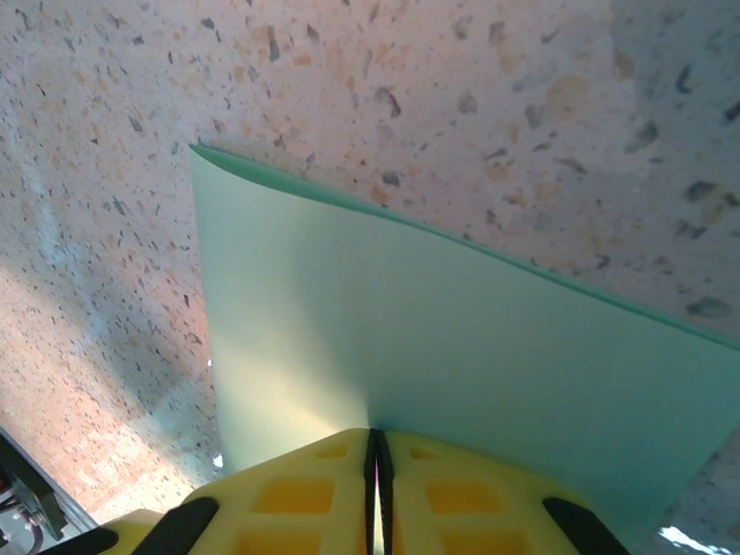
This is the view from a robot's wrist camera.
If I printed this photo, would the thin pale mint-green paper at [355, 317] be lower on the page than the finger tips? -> No.
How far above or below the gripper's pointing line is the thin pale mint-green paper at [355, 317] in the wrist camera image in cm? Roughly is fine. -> Just 3 centimetres up.
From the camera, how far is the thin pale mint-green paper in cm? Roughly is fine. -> Approximately 8 centimetres.
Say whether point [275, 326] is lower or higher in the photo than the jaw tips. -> Point [275, 326] is higher in the photo.
